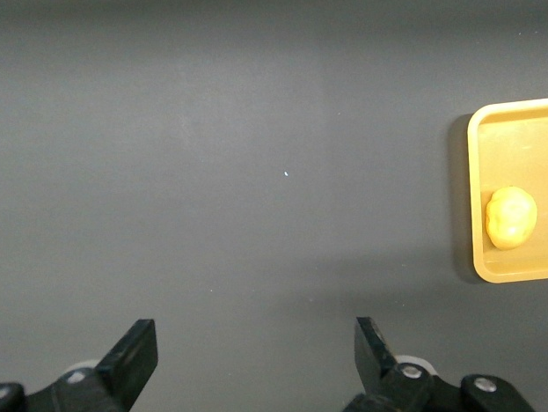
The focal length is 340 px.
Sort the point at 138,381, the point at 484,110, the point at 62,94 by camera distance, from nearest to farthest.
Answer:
the point at 138,381
the point at 484,110
the point at 62,94

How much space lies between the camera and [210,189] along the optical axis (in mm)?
534

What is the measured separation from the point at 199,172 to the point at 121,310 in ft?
0.852

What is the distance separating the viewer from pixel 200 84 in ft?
1.712

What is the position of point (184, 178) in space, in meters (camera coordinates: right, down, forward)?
(-0.140, -0.043, 0.534)

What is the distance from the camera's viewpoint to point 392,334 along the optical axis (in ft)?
1.785

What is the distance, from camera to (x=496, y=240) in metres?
0.480

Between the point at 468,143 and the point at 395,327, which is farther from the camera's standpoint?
the point at 395,327

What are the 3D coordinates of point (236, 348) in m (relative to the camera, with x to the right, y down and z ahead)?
(-0.062, 0.233, 0.554)

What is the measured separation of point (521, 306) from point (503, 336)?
5.6cm

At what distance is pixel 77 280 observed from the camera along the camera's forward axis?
55.3cm

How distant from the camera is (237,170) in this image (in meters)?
0.530

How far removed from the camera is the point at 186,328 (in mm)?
554

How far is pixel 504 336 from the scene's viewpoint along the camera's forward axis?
53.8 centimetres

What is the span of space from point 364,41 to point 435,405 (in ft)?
1.705

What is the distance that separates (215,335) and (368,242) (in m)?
0.290

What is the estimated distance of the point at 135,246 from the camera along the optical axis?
1.789ft

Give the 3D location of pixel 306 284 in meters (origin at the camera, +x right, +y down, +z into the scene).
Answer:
(0.052, 0.126, 0.542)

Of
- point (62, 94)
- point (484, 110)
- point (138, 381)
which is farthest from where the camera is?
point (62, 94)

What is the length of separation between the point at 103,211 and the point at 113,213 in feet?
0.052

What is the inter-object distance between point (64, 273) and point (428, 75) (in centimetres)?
65.2
